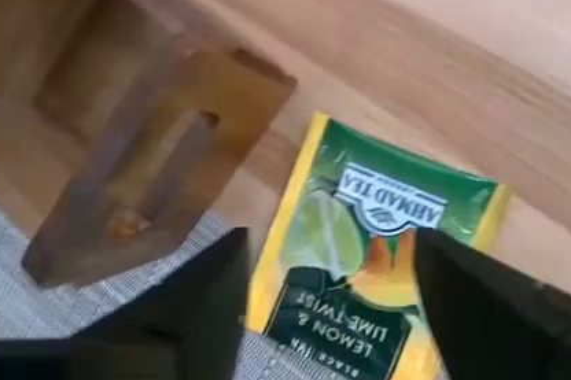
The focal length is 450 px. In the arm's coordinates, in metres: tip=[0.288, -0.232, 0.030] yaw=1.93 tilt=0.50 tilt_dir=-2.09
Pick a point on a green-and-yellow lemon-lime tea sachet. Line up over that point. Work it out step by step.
Green-and-yellow lemon-lime tea sachet: at (369, 259)
Spot straight below the gripper: (369, 226)
Error right in the picture ~ 0.000 m
Error up in the picture ~ -0.012 m
Picture right, in the arm's axes = (cos(yaw), sin(yaw)) = (cos(1.93), sin(1.93)) = (-0.352, 0.936)
Picture up, in the arm's axes = (-sin(yaw), cos(yaw)) = (-0.936, -0.352)
Move = error right * picture right + error up * picture up = 0.000 * (-0.352, 0.936) + (-0.012) * (-0.936, -0.352) = (0.011, 0.004) m
New position = tip + move = (0.288, -0.232) + (0.011, 0.004) = (0.299, -0.228) m
Distance to move = sqrt(0.011**2 + 0.004**2) = 0.012 m
Lined up to begin with (within 0.02 m)? 0.012 < 0.02, so yes
